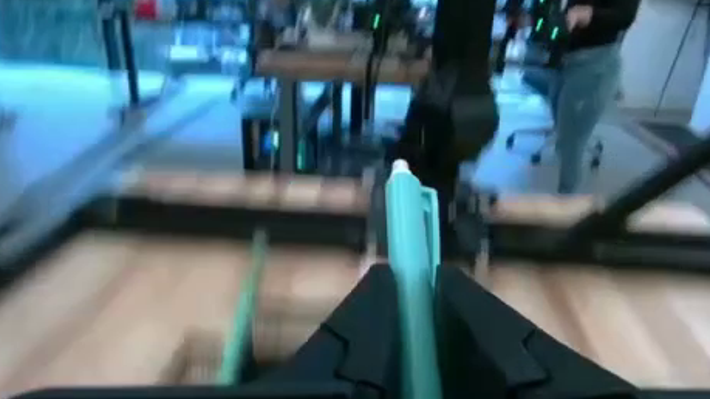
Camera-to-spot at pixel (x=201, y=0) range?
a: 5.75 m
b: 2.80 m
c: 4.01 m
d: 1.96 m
c: 4.01 m
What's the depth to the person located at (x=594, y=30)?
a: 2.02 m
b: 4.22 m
a: 2.02 m
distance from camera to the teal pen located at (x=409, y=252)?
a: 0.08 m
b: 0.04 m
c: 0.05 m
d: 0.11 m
d: 0.11 m
